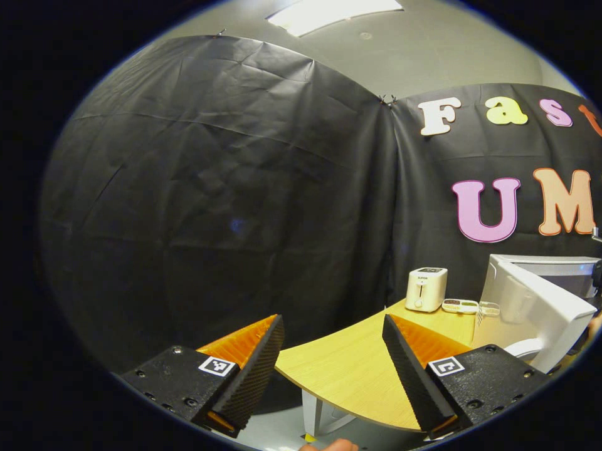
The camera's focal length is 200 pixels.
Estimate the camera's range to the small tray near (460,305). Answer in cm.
Somewhere near 47.7 cm.
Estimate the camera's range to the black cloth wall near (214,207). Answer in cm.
Somewhere near 49.5 cm.
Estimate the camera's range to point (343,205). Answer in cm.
Somewhere near 71.9 cm.
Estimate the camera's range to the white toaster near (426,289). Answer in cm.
Somewhere near 53.6 cm.
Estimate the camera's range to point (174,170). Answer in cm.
Somewhere near 43.5 cm.
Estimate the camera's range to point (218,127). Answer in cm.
Somewhere near 49.6 cm.
